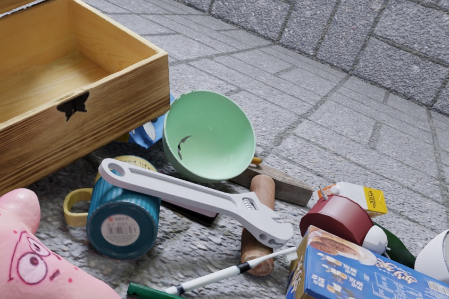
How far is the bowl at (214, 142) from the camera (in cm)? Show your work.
Endpoints: (162, 139), (255, 139)
True size ≈ 14.6 cm
Size in pixels = 255 − 162 = 93 px
Focal length ≈ 490 px
Depth = focal length × true size ÷ size in pixels = 490 × 14.6 ÷ 93 = 76.9 cm
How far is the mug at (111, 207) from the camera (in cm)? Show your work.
Endpoints: (119, 155), (119, 259)
True size ≈ 12.1 cm
Size in pixels = 259 − 155 = 104 px
Depth = focal length × true size ÷ size in pixels = 490 × 12.1 ÷ 104 = 57.0 cm
